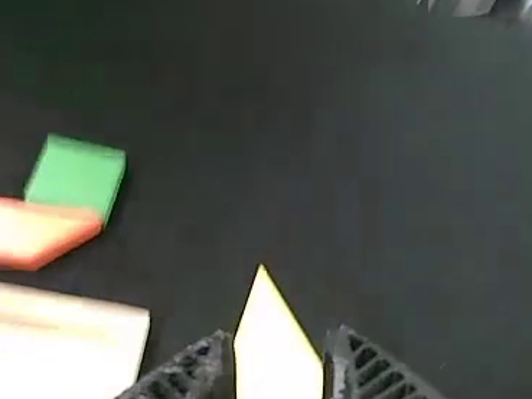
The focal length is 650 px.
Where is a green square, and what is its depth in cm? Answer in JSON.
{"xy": [77, 175], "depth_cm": 29.2}
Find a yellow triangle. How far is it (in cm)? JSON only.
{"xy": [278, 366], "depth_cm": 26.3}
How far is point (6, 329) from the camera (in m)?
0.254
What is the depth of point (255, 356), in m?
0.263
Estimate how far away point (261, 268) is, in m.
0.284
